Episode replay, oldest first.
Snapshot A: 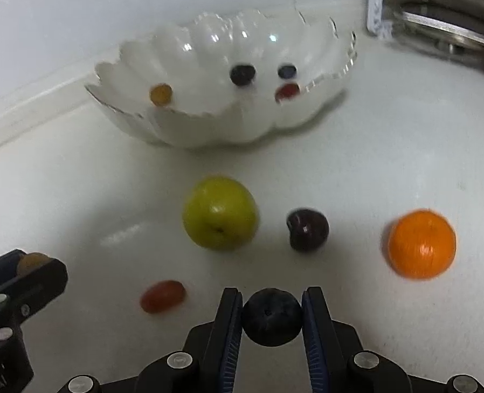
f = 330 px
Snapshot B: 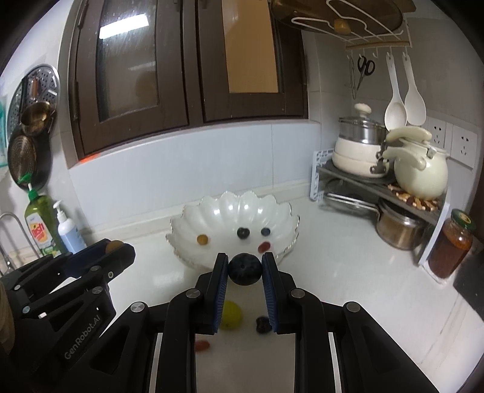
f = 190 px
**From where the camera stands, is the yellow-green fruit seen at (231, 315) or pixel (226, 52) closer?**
the yellow-green fruit seen at (231, 315)

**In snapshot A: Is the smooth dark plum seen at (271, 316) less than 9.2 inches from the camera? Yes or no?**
yes

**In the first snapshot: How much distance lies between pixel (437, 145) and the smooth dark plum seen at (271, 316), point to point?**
10.3 inches

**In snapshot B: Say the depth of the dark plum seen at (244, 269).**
4.2 inches

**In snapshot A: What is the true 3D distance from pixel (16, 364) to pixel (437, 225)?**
8.4 inches

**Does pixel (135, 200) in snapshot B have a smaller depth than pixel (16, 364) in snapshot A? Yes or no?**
no

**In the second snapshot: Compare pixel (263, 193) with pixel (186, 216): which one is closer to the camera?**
pixel (186, 216)

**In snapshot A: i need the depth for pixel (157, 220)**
10.0 inches

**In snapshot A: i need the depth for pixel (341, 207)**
9.4 inches

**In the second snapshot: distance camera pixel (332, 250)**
15.1 inches

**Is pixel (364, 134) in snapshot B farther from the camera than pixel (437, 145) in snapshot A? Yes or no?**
yes

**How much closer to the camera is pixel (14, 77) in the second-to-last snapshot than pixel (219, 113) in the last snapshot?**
4.4 inches

